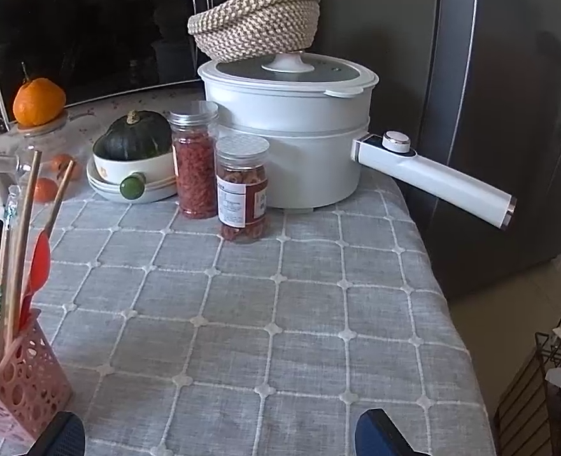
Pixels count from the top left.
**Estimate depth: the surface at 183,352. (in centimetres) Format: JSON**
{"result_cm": 33.5}

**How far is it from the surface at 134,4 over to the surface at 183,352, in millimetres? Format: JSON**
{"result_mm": 548}

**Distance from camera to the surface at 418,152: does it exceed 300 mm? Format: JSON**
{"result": true}

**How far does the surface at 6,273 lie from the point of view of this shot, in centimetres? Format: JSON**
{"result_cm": 20.5}

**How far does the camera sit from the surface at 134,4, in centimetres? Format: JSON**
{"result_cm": 53.9}

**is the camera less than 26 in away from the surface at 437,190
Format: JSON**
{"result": true}

